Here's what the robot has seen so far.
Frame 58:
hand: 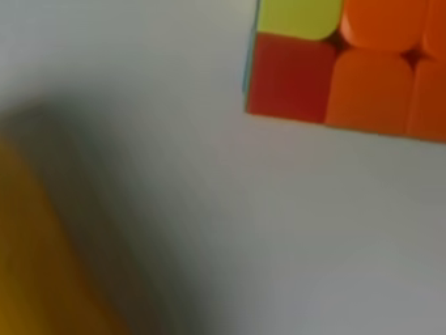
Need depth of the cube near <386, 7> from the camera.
approximately 17.7 cm

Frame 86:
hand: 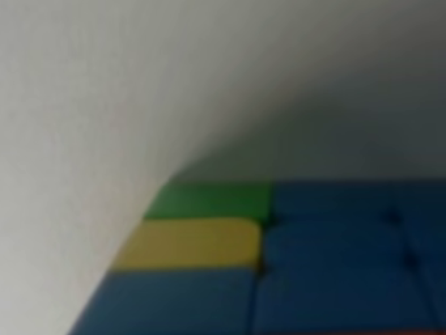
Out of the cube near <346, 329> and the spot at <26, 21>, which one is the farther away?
the spot at <26, 21>

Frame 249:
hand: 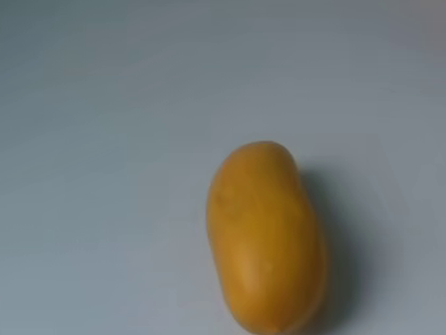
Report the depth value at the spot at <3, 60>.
approximately 62.7 cm

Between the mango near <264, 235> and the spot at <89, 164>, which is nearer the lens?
the mango near <264, 235>

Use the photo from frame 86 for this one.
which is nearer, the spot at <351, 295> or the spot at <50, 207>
the spot at <351, 295>

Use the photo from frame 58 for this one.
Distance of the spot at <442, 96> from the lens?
approximately 18.0 cm

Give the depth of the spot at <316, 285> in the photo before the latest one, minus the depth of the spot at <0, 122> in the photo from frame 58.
-14.7 cm

